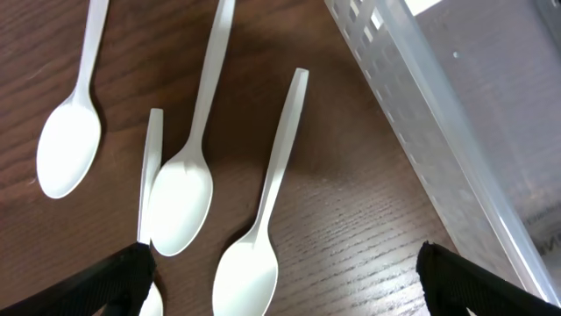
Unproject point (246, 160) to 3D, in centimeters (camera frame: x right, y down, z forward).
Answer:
(-2.2, 0.1, 17.9)

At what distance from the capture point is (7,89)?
0.185m

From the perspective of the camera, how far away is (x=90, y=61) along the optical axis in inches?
7.05

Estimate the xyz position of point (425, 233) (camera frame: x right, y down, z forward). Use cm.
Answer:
(8.9, 4.6, 17.6)

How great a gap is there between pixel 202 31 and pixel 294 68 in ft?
0.203

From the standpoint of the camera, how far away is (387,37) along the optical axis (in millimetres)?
113

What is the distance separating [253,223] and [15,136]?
0.550 ft

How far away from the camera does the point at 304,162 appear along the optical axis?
0.177 meters

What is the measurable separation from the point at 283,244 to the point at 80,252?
136 millimetres

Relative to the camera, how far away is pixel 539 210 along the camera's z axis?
6.70 inches

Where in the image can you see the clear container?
(456, 132)

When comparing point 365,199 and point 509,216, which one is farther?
point 365,199

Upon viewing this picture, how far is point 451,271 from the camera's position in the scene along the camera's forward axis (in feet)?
0.253

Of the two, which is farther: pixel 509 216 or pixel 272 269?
pixel 272 269

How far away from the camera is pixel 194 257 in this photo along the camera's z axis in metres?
0.184

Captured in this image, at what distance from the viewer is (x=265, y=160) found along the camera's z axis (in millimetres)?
179

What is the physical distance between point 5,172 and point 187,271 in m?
0.138
